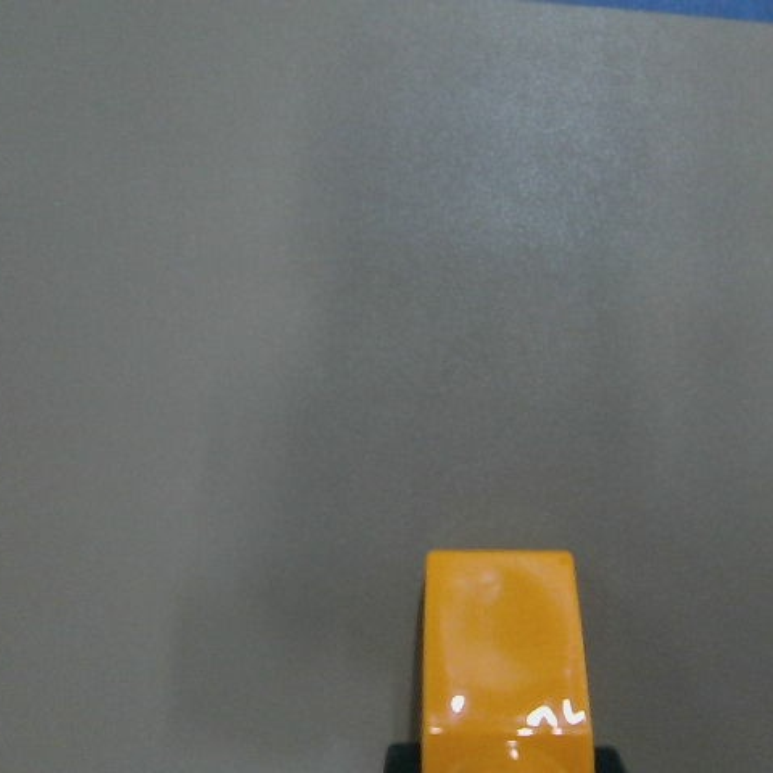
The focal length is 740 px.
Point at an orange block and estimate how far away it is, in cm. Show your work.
Pixel: (506, 699)
Opposite edges: (424, 661), (583, 661)
Span in pixels = 583 - 424 = 159 px
Physical span ~ 3.1 cm
Depth = focal length * physical span / span in pixels = 740 * 3.1 / 159 = 14.4 cm
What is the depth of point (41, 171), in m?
0.202
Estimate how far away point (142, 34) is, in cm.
21.0
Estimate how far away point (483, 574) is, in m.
0.156
